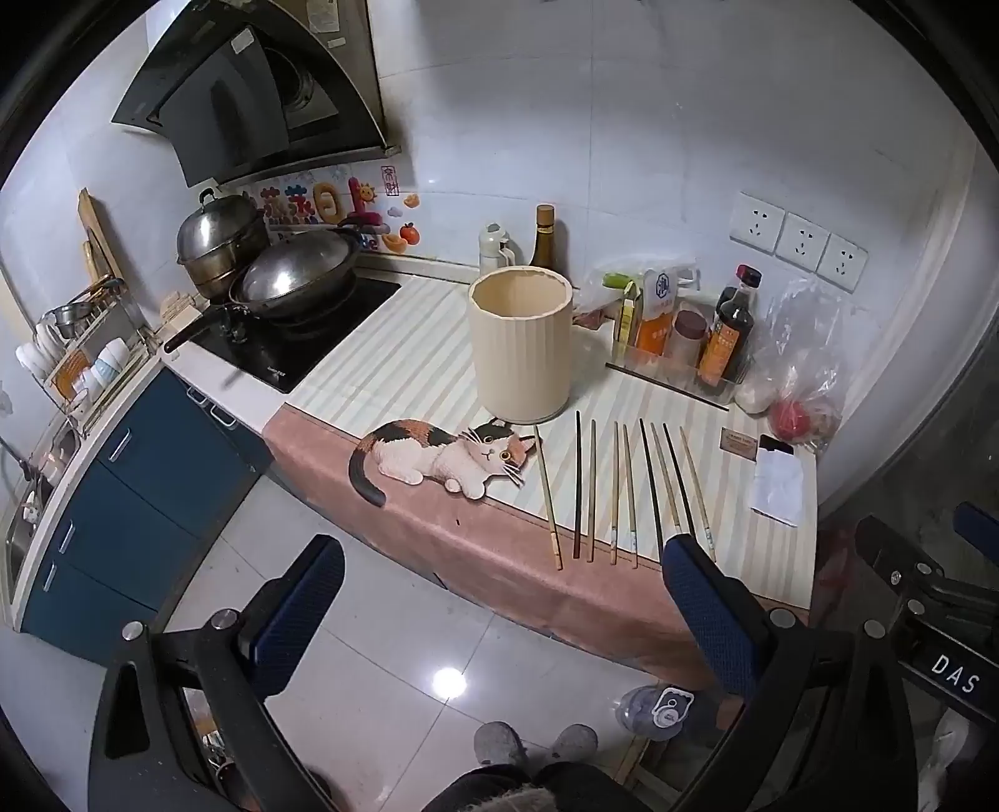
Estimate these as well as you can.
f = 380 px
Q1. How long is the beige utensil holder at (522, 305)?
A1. ~23 cm

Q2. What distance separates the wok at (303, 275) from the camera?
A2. ~67 cm

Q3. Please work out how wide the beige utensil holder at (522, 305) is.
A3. ~13 cm

